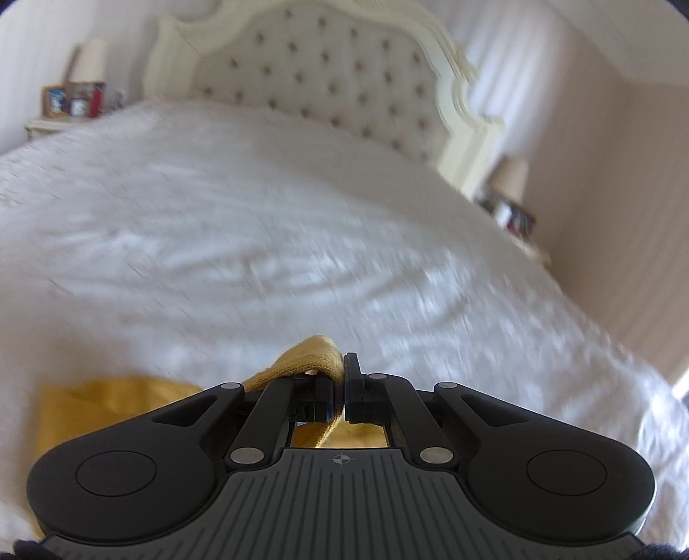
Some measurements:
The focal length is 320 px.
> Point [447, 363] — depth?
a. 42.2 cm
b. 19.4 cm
a
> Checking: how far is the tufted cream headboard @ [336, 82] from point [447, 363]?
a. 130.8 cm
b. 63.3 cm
a
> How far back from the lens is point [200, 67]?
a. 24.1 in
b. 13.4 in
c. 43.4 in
c
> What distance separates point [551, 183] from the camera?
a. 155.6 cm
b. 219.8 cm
a
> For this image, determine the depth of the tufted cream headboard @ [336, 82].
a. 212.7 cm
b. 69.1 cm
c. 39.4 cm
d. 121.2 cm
d
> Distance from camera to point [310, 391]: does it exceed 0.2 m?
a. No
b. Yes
a
